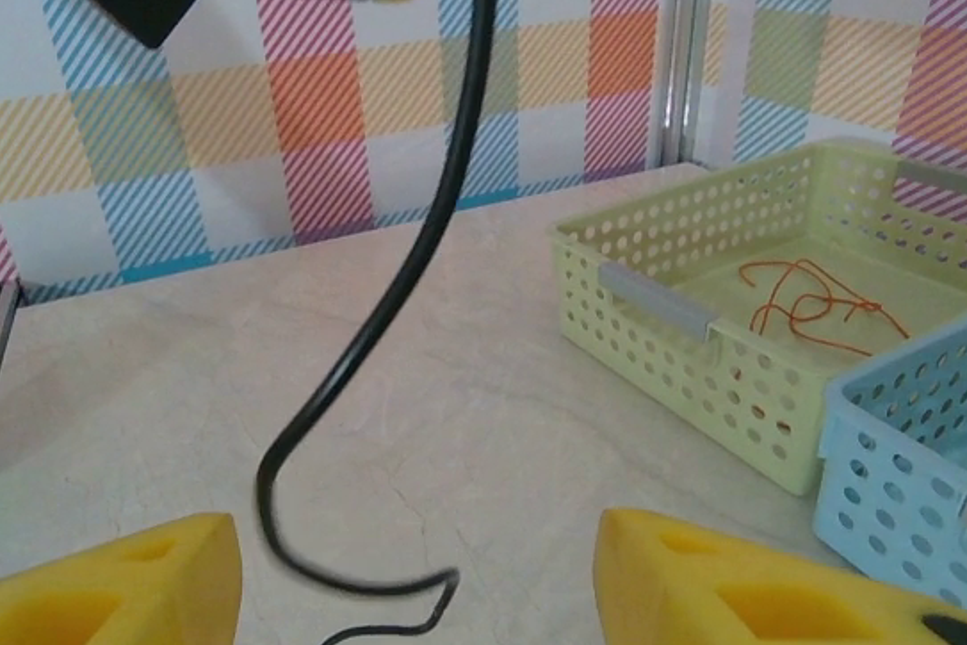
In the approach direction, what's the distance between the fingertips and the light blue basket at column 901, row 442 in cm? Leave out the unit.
13.9
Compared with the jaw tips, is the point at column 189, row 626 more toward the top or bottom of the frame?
bottom
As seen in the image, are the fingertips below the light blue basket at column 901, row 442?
yes
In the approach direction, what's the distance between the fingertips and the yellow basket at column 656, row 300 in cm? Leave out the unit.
26.2
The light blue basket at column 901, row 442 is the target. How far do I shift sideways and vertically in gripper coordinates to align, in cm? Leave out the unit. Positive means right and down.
(18.3, 9.5)
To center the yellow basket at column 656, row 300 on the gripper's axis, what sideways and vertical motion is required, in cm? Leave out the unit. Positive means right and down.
(13.1, 9.9)
